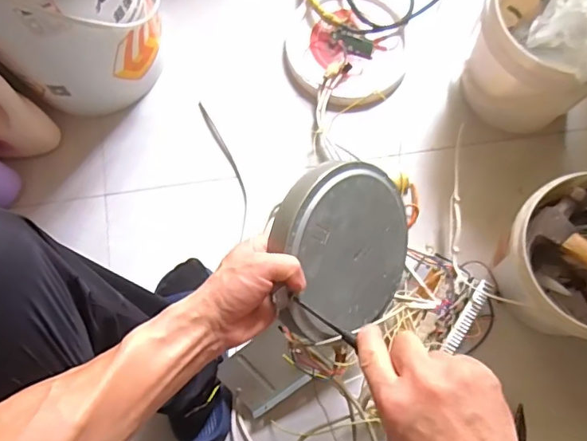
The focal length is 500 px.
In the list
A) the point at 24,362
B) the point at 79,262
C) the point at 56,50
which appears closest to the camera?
the point at 24,362

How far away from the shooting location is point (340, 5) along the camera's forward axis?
0.937 meters

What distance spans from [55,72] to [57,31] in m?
0.106

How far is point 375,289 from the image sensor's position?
562 millimetres

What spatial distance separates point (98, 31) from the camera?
736 millimetres

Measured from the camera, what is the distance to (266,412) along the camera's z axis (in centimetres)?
75.0

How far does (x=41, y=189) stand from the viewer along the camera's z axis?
89.9 centimetres

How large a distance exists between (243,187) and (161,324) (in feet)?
1.566

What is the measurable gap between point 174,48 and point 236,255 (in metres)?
0.617

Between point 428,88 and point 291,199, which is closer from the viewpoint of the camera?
point 291,199

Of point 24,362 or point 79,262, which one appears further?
point 79,262

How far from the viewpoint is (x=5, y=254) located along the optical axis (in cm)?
37.2

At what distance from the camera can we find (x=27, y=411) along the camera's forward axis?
338 mm

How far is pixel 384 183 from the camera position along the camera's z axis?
21.52 inches

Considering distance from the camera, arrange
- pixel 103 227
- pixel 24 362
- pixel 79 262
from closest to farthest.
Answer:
pixel 24 362
pixel 79 262
pixel 103 227

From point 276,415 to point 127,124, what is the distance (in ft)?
1.842

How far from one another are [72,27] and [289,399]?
61.3cm

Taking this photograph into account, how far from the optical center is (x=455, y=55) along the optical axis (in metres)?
0.932

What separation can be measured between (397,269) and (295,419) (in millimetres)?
323

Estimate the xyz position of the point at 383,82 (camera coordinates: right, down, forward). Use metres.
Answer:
(0.160, -0.242, 0.913)

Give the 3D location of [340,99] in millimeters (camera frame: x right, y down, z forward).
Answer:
(82, -207, 891)

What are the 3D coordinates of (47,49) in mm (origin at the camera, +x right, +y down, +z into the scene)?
(-347, -239, 735)

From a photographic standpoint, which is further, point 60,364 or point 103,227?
point 103,227
